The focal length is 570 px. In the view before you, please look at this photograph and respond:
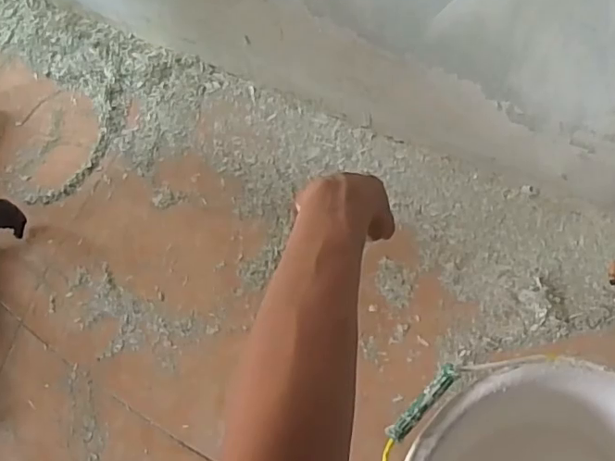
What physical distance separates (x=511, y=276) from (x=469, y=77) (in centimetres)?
24.8

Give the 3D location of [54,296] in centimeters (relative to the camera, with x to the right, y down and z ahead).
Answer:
(-36.8, 8.9, 74.5)

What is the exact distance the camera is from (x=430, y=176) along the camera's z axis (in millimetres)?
726

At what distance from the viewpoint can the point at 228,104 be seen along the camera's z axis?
823 millimetres

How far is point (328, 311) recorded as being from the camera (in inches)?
12.64

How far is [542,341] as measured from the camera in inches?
24.49

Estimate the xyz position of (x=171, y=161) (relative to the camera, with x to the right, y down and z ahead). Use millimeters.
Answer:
(-201, -93, 799)

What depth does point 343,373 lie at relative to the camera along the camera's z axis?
11.99 inches

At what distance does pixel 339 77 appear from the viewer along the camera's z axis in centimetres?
71.6

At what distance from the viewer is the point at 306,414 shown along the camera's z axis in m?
0.259

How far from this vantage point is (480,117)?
0.629 meters

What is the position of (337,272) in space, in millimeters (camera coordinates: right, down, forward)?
(18, 25, 346)

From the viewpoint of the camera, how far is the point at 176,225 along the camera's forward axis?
758mm
